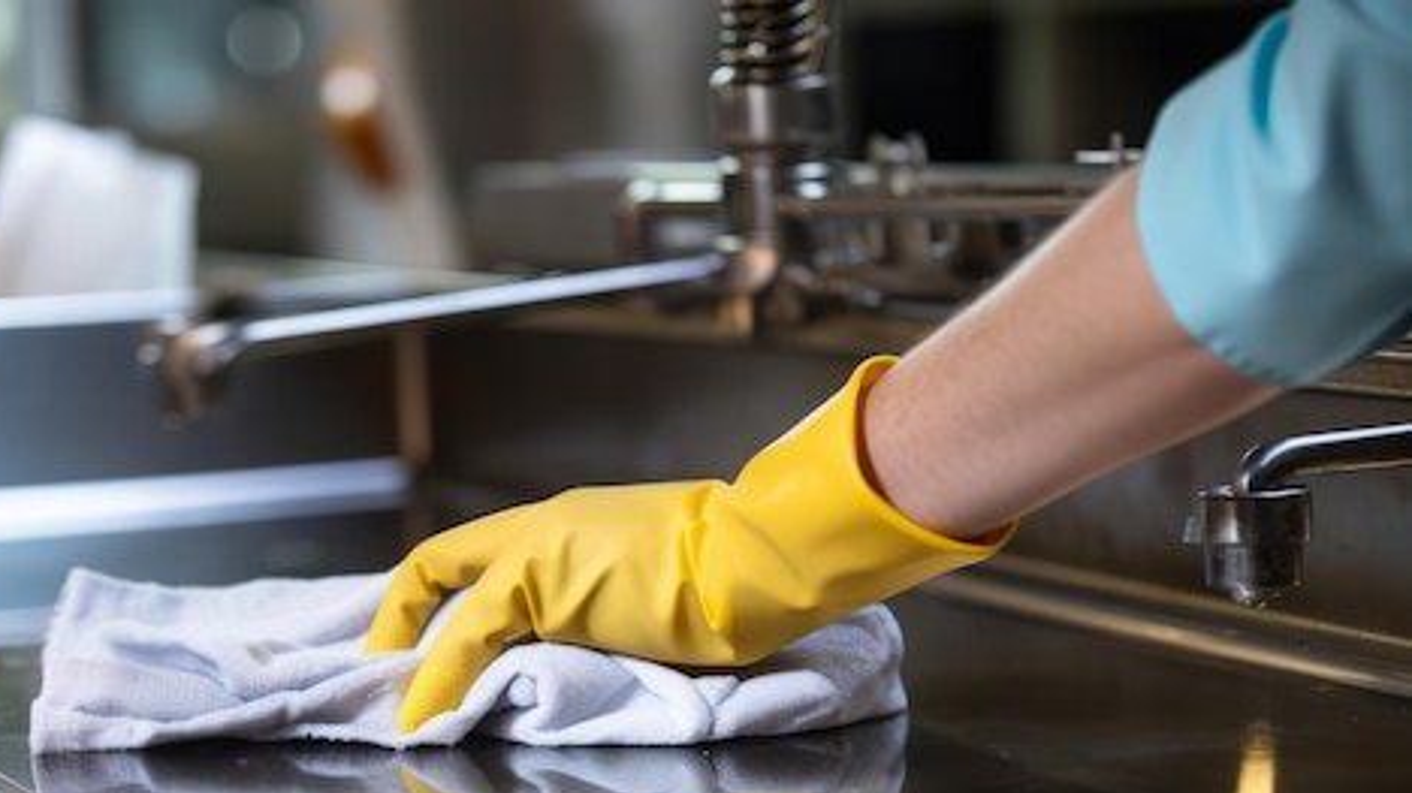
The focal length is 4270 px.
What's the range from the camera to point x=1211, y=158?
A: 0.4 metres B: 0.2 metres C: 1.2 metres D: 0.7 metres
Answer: C
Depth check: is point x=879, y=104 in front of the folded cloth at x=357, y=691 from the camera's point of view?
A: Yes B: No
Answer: B
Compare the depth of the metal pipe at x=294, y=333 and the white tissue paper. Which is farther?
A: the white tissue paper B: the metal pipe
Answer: A
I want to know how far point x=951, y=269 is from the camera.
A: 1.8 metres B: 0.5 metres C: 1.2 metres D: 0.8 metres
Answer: A
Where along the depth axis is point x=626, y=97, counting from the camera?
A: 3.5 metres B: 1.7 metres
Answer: A
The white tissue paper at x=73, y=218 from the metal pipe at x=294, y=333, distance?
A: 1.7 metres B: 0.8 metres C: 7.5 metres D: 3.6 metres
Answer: B
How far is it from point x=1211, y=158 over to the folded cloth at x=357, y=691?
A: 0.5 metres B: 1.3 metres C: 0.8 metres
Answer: A
